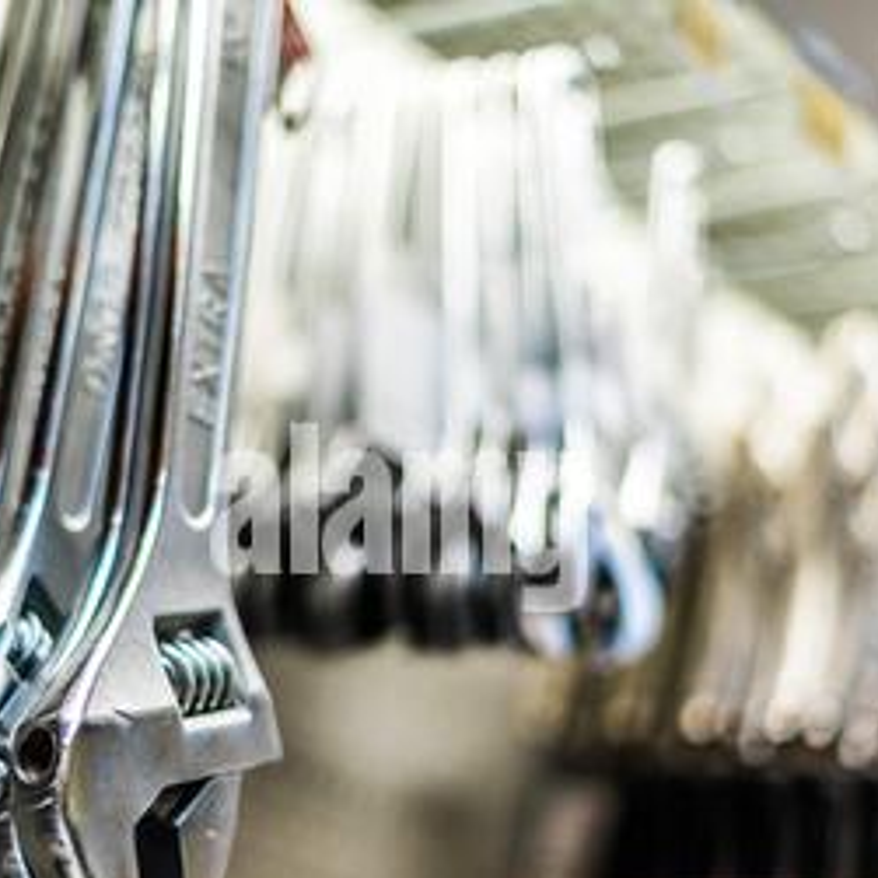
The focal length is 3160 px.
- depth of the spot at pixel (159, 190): 929 mm
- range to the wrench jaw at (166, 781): 864 mm
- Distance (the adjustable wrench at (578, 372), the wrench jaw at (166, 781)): 367 mm
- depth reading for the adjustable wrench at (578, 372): 1181 mm
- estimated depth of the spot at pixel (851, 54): 1076 mm
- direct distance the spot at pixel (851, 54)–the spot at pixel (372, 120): 198 mm
